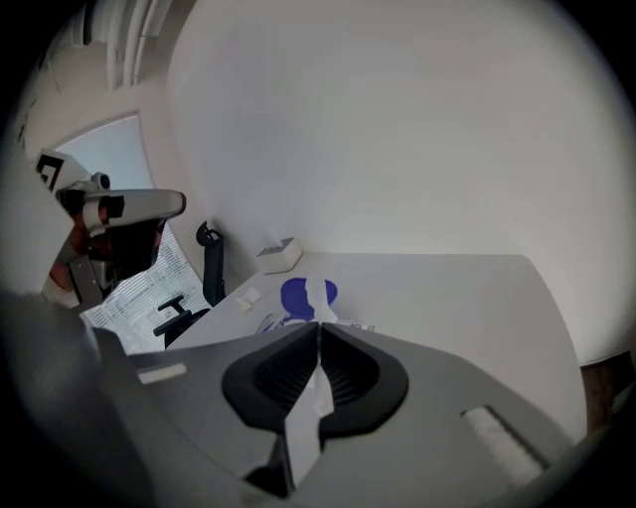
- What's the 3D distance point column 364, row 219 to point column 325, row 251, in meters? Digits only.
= 0.178
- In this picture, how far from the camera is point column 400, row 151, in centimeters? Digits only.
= 23.8
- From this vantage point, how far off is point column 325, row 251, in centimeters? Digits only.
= 49.0
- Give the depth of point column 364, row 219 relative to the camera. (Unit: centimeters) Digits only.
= 36.1
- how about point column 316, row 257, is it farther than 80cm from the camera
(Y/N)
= N.
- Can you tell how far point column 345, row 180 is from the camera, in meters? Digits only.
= 0.333
